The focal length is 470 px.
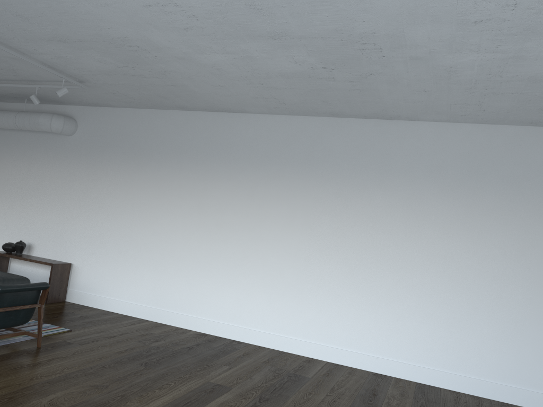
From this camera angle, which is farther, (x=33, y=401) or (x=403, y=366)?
(x=403, y=366)

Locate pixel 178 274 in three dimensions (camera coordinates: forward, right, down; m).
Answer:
(6.97, -1.38, 1.06)

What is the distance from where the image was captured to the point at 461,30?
11.4 ft

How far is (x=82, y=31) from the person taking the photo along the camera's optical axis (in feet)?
14.8

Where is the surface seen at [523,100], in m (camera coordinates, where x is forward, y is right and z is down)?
(4.76, 2.55, -1.04)

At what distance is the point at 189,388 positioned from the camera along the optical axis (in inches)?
174

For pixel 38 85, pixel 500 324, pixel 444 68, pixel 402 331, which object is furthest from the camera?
pixel 38 85

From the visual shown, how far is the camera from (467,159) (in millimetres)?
5774

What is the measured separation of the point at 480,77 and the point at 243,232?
3.67 metres

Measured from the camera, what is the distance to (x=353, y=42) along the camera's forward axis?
12.9ft

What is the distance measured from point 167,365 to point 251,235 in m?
2.23

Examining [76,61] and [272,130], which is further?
[272,130]

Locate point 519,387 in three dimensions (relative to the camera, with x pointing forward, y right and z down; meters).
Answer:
(5.34, 2.82, 2.09)

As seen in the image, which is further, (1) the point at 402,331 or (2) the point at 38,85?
(2) the point at 38,85

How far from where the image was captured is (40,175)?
8.07 m

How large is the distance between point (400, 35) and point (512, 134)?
2757mm

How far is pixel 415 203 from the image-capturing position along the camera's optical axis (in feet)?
19.5

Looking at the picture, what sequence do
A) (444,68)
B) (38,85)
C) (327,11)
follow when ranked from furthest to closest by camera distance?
1. (38,85)
2. (444,68)
3. (327,11)

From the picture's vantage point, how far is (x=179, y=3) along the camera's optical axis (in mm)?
3666

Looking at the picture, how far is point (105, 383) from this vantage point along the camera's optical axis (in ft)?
14.0

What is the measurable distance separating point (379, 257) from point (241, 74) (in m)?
2.85

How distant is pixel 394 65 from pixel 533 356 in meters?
3.66

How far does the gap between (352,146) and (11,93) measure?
559cm
